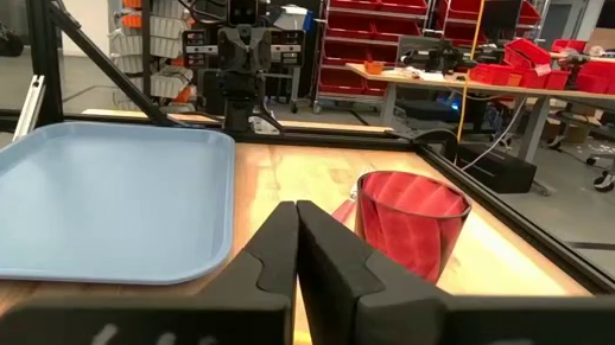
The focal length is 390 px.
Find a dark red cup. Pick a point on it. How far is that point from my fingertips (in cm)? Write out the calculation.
Where the fingertips would meet: pixel (293, 215), depth ≈ 10.9 cm
Dark red cup: pixel (411, 195), depth ≈ 34.2 cm
Ahead = object depth − fingertip depth = 34.2 − 10.9 = 23.3 cm
Right of the fingertips ≈ 12.8 cm
Down from the fingertips ≈ 2.2 cm
Distance = √(ahead² + right² + down²) = √(23.3² + 12.8² + 2.2²) = 26.7 cm
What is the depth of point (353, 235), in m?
0.080
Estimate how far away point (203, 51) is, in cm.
57.8
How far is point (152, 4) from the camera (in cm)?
257.2
